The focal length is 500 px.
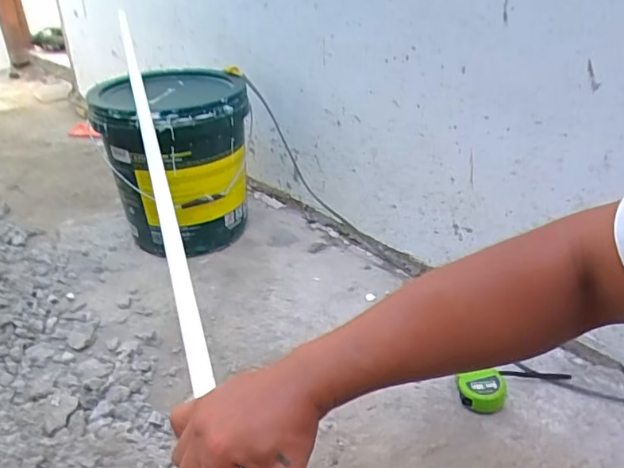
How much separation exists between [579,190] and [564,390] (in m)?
0.293

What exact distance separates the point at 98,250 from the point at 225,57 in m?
0.543

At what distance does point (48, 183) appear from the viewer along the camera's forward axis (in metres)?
1.373

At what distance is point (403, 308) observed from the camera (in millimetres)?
395

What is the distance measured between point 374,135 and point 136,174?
45.6cm

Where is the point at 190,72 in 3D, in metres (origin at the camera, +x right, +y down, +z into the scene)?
(-0.266, -0.355, 1.104)

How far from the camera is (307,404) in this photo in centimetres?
38.3

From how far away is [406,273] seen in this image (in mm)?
988

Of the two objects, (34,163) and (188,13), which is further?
(34,163)

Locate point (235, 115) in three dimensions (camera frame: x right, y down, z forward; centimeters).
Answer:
(-14.7, -22.8, 96.4)

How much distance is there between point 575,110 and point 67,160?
1346 millimetres

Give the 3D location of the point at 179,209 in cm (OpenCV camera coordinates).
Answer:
(-25.7, -4.9, 97.8)

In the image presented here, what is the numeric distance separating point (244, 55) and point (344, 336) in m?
0.925

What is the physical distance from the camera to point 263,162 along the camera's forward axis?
124.6cm

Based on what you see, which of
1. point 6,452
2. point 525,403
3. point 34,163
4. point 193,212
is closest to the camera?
point 6,452

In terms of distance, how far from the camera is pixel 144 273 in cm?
100.7

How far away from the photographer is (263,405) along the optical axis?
38.1 cm

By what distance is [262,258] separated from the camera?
1.052m

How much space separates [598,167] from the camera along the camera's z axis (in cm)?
67.7

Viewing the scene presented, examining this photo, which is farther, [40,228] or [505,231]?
[40,228]

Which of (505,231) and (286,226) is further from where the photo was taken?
(286,226)

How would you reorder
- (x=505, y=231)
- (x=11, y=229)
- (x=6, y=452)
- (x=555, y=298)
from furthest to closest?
(x=11, y=229) → (x=505, y=231) → (x=6, y=452) → (x=555, y=298)

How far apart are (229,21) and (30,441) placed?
3.041 ft
